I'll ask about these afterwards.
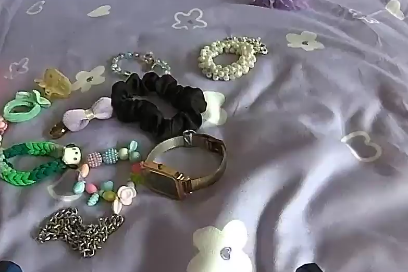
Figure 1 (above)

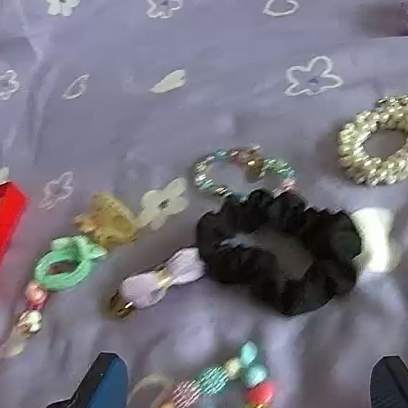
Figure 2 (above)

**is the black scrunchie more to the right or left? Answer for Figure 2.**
right

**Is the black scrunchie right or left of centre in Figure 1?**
left

